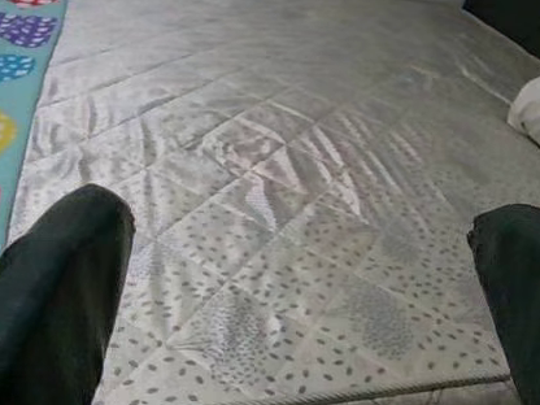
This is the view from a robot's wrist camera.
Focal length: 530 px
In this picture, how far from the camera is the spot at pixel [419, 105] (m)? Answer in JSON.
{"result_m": 1.046}
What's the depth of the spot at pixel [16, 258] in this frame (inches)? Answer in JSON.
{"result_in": 2.8}
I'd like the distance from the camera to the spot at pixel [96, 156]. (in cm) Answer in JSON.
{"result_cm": 67.9}
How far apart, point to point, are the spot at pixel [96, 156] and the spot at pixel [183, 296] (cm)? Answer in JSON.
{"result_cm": 25.7}
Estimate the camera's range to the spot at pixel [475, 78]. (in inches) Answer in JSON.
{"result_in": 50.0}
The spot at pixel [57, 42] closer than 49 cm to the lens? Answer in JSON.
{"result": false}
